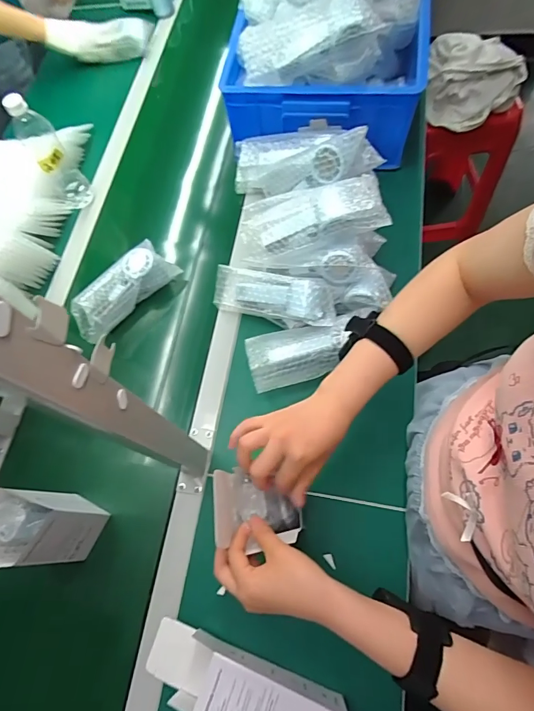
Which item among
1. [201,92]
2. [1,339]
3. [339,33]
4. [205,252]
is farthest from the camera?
[201,92]

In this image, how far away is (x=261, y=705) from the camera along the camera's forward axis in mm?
433

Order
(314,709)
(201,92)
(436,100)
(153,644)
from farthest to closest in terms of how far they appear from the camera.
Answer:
(201,92) → (436,100) → (153,644) → (314,709)

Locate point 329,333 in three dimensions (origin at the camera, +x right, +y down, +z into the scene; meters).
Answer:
(0.094, -0.033, 0.618)

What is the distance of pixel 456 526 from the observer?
1.316 feet

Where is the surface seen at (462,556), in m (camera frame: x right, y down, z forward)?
(0.192, 0.200, 0.402)

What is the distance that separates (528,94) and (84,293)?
2.199m

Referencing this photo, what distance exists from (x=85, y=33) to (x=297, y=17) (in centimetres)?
63.1

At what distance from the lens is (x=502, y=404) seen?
0.294 meters

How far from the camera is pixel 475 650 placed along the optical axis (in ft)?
1.108

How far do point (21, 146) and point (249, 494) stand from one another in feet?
2.460

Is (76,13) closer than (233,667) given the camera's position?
No

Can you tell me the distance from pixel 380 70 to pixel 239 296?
0.485 metres

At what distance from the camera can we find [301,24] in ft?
2.054

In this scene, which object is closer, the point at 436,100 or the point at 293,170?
the point at 293,170

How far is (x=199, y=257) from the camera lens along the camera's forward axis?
77.6 centimetres

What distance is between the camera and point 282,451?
1.269 feet

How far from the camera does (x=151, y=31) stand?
98.1 centimetres

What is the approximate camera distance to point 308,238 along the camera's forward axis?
2.013ft

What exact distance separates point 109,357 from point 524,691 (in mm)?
406

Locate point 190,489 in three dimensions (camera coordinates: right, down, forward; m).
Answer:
(-0.118, 0.205, 0.601)

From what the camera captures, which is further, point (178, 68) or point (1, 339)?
point (178, 68)

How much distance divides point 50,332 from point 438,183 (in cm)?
189.9
